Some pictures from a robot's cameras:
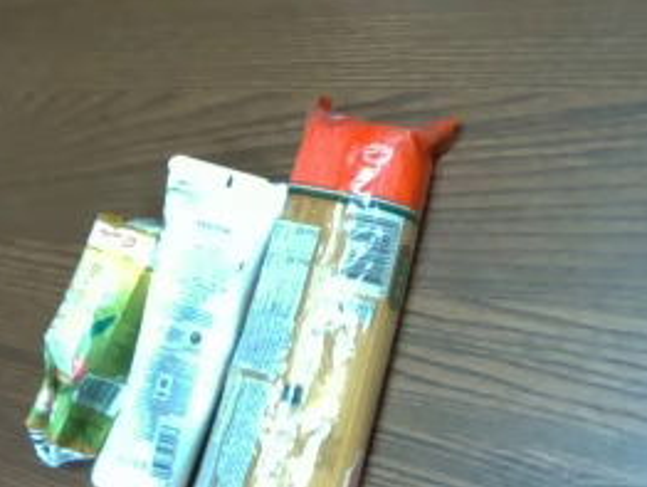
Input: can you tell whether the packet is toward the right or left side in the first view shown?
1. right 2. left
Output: 2.
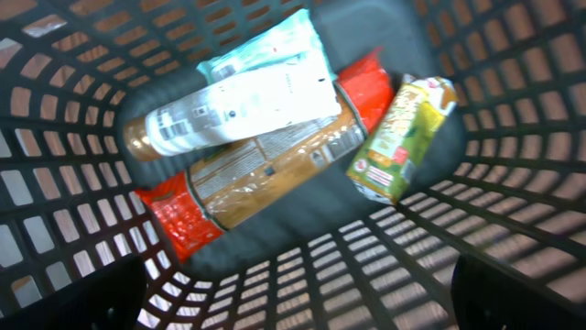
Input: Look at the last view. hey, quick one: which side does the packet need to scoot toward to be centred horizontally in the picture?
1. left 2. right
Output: 1.
